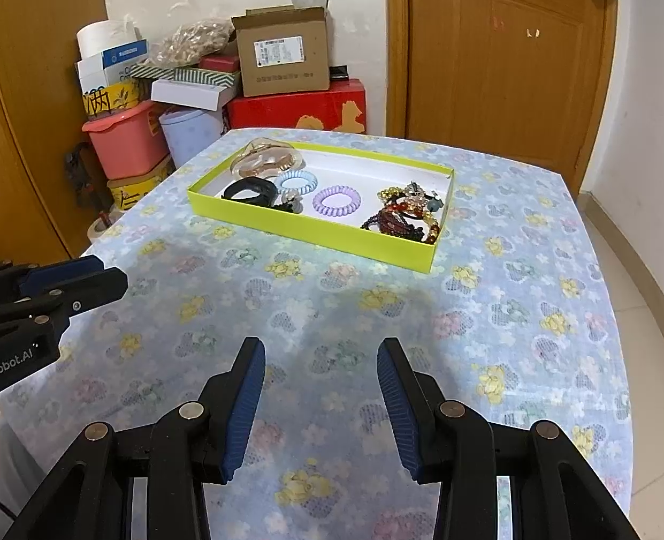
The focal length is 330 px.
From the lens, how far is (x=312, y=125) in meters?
0.886

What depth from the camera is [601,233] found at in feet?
3.607

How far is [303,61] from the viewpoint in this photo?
2.495ft

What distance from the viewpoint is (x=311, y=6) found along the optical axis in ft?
2.104

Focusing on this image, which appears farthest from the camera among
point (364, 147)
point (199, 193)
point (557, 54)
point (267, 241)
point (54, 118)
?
point (557, 54)

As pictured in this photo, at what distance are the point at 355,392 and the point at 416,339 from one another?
62 mm

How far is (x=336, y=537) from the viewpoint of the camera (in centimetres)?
14.1

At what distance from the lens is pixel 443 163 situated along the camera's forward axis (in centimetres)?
43.5

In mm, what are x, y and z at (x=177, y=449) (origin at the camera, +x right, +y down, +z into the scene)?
(-34, 41, 60)

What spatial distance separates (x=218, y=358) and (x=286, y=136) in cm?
40.8

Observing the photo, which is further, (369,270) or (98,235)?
(98,235)

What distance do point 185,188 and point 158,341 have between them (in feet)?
0.824

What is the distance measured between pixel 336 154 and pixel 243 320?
0.255 m

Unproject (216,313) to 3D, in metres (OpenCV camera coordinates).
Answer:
(-0.096, 0.037, 0.261)

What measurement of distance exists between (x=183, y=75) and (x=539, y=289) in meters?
0.905

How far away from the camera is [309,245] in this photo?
1.043 feet

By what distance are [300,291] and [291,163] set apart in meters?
0.204

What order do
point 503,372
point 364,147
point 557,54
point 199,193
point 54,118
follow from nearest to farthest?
point 503,372, point 199,193, point 364,147, point 54,118, point 557,54

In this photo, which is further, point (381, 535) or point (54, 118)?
point (54, 118)

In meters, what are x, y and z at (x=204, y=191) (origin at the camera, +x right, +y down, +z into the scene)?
(-0.154, -0.095, 0.372)

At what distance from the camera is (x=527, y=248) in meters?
0.304

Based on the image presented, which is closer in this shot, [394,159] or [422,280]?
[422,280]

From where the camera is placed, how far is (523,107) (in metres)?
0.923
